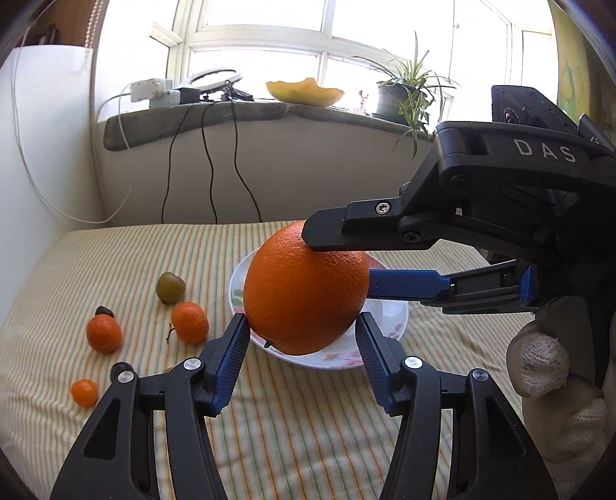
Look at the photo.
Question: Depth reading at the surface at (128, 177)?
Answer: 15.6 in or so.

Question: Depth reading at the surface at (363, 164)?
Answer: 20.6 in or so.

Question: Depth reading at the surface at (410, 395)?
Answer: 2.4 in or so.

